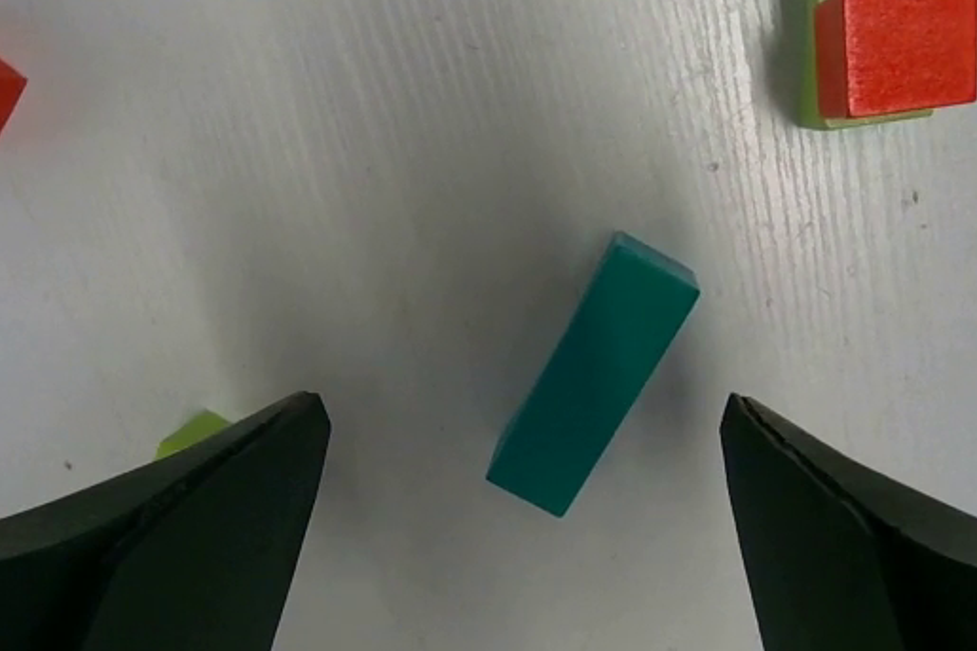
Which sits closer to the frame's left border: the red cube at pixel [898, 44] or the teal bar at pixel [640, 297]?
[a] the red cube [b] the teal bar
b
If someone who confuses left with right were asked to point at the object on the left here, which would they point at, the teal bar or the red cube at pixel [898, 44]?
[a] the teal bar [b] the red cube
b
